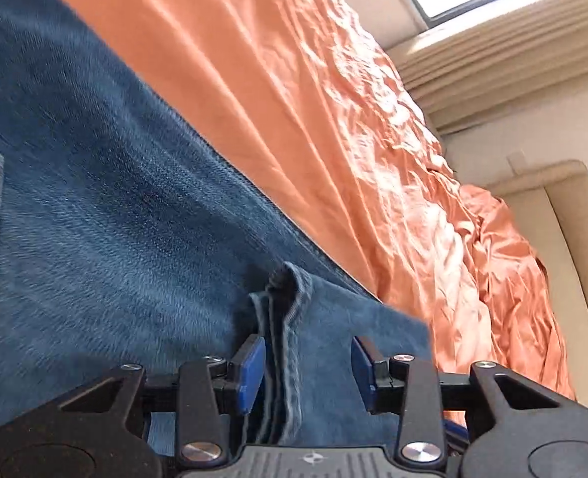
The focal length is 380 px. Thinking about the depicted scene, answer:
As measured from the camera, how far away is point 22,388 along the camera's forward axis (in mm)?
99

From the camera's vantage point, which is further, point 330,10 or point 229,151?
point 330,10

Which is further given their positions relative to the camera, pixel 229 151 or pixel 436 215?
pixel 436 215

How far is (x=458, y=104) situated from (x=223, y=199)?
184.4 cm

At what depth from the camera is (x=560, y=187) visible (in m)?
1.316

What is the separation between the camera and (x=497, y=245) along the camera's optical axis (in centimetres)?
103.7

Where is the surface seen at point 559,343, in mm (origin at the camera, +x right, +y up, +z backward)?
(779, -306, -851)

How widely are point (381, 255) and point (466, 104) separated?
168.4cm

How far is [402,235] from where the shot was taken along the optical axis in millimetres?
478

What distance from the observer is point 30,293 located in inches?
4.56

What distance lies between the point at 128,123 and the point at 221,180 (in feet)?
0.222

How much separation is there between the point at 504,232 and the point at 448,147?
0.897 m

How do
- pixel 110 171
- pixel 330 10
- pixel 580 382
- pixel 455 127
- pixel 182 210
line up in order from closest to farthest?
pixel 110 171 → pixel 182 210 → pixel 330 10 → pixel 580 382 → pixel 455 127

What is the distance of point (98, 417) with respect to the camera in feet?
0.208

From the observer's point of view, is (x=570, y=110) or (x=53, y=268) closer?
(x=53, y=268)

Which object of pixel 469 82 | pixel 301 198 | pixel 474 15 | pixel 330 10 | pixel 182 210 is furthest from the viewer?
pixel 469 82

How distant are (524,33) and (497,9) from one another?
0.166 m

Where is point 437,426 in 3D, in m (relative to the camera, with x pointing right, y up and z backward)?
(0.029, -0.038, -0.065)

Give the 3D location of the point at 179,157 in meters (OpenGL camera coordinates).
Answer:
(-0.065, 0.046, -0.198)

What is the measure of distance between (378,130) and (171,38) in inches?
16.63

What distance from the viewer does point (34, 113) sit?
5.17 inches

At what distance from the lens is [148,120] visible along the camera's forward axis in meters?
0.185

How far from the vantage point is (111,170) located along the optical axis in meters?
0.165
